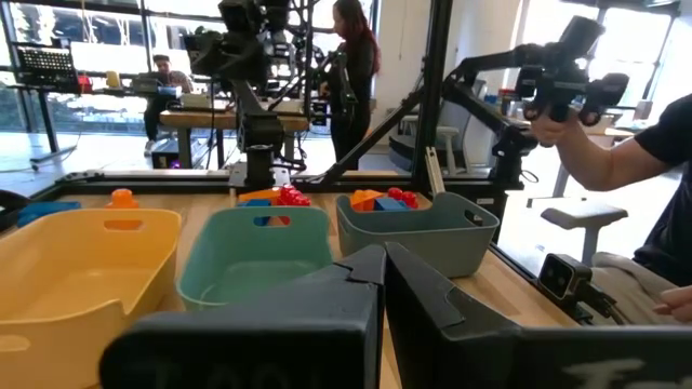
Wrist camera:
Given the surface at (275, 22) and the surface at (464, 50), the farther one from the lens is the surface at (464, 50).
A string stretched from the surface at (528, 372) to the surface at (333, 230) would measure 55.7 cm.
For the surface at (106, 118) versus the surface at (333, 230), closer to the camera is the surface at (333, 230).
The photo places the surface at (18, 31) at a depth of 329.6 cm.
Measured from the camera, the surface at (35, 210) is 51.8 cm away.
